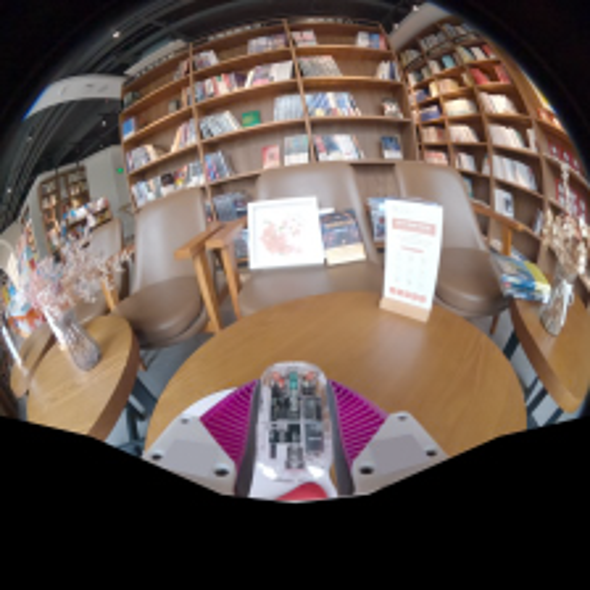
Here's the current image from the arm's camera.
Question: What depth does the camera see point x=222, y=449 at?
Answer: 0.073 m.

Question: Can you tell me whether point x=306, y=354 or point x=190, y=346 is closer to the camera?
Answer: Point x=306, y=354.

Question: Is point x=456, y=417 at less than 0.5 m from the camera? Reply YES or NO.
Answer: YES.

